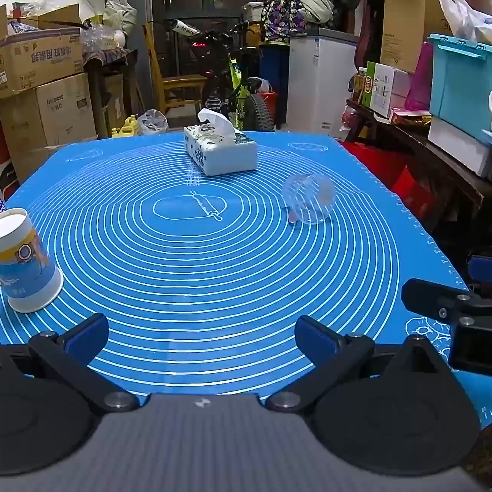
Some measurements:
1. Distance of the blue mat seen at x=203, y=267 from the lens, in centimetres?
28.8 cm
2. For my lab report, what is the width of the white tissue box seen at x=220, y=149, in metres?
0.086 m
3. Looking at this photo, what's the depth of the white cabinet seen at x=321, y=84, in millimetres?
1236 mm
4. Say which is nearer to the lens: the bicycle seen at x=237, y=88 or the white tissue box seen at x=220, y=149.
The white tissue box
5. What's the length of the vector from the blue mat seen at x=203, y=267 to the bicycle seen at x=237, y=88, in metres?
1.123 m
